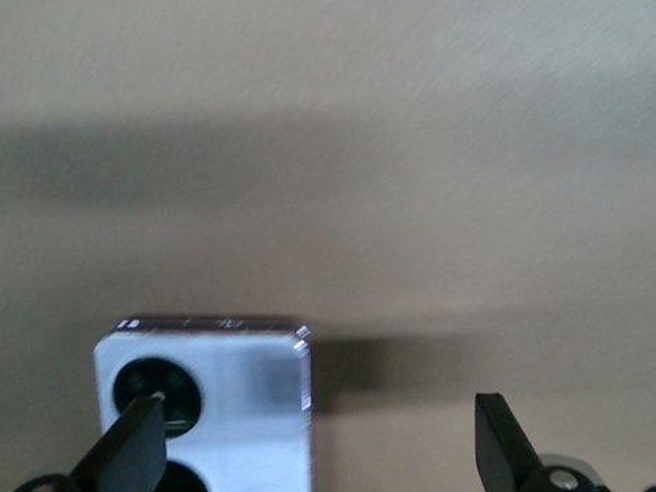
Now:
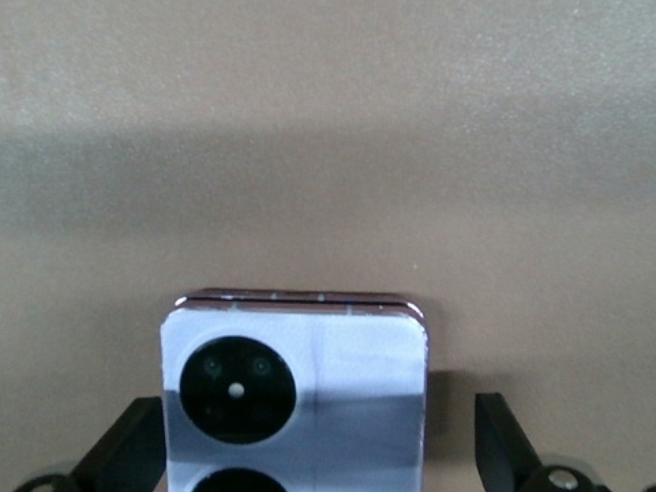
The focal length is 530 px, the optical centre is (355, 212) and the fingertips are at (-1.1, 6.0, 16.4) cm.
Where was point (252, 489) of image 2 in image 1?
[175, 475]
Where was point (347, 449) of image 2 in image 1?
[247, 440]
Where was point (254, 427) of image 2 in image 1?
[173, 425]
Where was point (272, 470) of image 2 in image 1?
[190, 459]
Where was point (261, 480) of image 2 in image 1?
[181, 466]
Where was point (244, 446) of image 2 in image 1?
[167, 440]
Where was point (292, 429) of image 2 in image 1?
[203, 426]
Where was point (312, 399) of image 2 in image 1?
[217, 403]
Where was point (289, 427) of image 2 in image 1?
[200, 424]
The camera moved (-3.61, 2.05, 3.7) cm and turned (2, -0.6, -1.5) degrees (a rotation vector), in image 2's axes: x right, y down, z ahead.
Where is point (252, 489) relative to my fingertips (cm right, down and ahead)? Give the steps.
Same point in image 1: (175, 475)
Lens distortion: small
Without the rotation = (175, 475) rotated by (-2, 0.6, 1.5) degrees = (171, 493)
Disparity in x = 171 - 252 = -81 px
Pixels from centre = 171 - 355 = -184 px
Depth = (focal length * move right - pixels from centre * move ahead) / disparity = (530 * (-3.61) - (-184) * 3.7) / (-81) = (-1913.3 - (-680.8)) / (-81) = -1232.5 / (-81) = 15.2 cm
Right of the camera ~ -3.0 cm
Down from the camera ~ 8.1 cm
Offset = (right, down, depth) - fingertips = (-3.0, 8.1, 15.2) - (-1.1, 6.0, 16.4) = (-1.9, 2.1, -1.2) cm
Is that point where the fingertips would close? no
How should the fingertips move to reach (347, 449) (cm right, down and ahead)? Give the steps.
Same point in image 1: (247, 440)
Lens distortion: small
Without the rotation = (247, 440) rotated by (-2, 0.6, 1.5) degrees = (245, 459)
Disparity in x = 245 - 347 = -102 px
Pixels from centre = 245 - 355 = -110 px
Depth = (focal length * move right - pixels from centre * move ahead) / disparity = (530 * (-3.61) - (-110) * 3.7) / (-102) = (-1913.3 - (-407)) / (-102) = -1506.3 / (-102) = 14.8 cm
Right of the camera = (x - centre x) * depth / focal length = (347 - 355) * 14.8 / 530 = -0.2 cm
Down from the camera = (y - centre y) * depth / focal length = (449 - 212) * 14.8 / 530 = 6.6 cm
Offset = (right, down, depth) - fingertips = (-0.2, 6.6, 14.8) - (-1.1, 6.0, 16.4) = (0.9, 0.6, -1.6) cm
Is that point where the fingertips would close? yes
